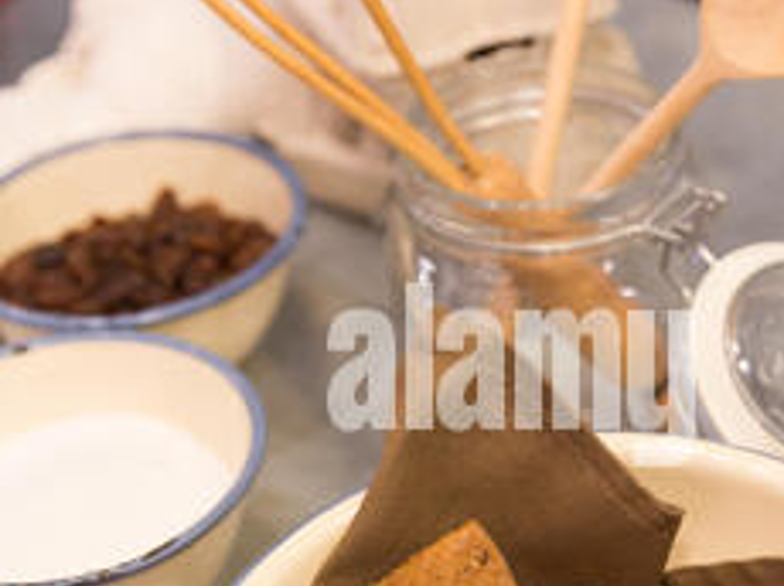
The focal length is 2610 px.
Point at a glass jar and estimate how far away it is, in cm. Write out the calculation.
Location: (567, 250)
Opposite edges: (468, 69), (676, 430)
Apparent size = √((676 − 468)² + (430 − 69)²) = 417 px
Actual size ≈ 13.1 cm
Distance from the camera = focal length × actual size ÷ apparent size = 2610 × 13.1 ÷ 417 = 82.0 cm
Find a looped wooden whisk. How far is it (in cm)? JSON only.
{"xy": [257, 5], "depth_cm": 79.0}
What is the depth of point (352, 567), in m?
0.741
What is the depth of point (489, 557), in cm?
74.7
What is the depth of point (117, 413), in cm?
83.6
